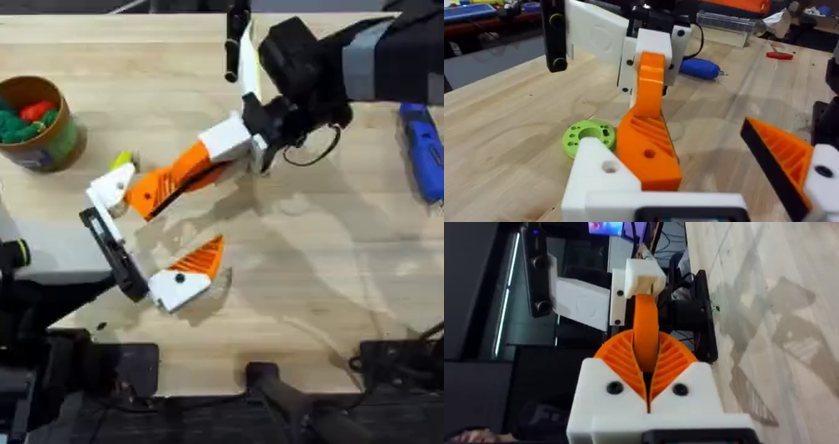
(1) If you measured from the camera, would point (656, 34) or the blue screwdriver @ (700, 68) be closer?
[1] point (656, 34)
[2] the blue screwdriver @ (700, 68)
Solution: [1]
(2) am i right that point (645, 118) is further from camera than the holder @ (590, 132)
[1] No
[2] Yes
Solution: [1]
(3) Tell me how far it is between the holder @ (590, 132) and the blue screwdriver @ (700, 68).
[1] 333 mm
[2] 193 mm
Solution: [1]
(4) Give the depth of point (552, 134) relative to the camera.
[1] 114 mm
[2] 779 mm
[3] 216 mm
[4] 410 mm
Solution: [4]
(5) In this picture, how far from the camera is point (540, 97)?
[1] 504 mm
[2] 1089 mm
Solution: [1]
